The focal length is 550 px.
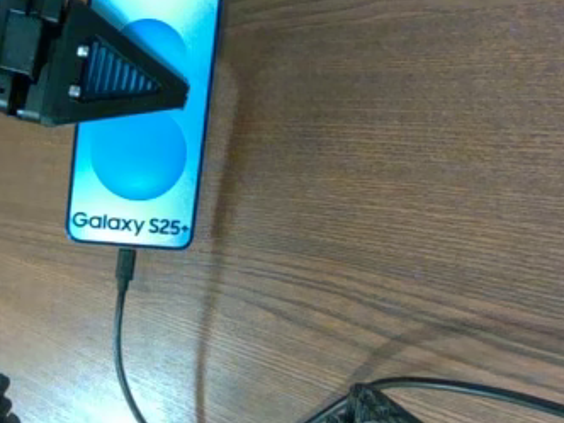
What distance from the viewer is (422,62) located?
28.0 cm

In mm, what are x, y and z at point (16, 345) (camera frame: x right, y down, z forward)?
(-230, 117, 447)

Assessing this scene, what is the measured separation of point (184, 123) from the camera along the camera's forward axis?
0.319 m

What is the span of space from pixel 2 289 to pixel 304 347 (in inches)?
12.19

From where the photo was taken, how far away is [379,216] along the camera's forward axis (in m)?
0.286

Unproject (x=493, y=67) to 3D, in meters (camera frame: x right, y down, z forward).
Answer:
(0.091, -0.064, 0.264)

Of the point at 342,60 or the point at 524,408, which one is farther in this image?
the point at 342,60

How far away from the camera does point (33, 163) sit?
45.1 cm

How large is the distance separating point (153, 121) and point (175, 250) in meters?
0.079

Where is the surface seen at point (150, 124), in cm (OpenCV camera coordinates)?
(-7.7, -5.0, 31.2)

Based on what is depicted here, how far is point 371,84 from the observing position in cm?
29.3

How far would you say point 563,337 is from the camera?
0.798ft

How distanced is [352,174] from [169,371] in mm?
173

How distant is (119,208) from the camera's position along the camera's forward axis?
0.311 metres

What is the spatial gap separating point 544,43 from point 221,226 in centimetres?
18.6

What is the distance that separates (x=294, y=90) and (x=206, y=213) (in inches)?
3.62

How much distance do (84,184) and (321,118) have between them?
0.138 meters

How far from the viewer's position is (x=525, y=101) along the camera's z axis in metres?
0.256

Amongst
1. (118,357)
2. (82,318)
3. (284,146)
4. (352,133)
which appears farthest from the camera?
(82,318)

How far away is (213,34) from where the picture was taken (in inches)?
12.33

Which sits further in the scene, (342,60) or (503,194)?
(342,60)

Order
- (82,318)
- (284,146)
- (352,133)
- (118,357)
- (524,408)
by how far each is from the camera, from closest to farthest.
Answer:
(524,408)
(352,133)
(284,146)
(118,357)
(82,318)

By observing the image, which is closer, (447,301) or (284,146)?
(447,301)
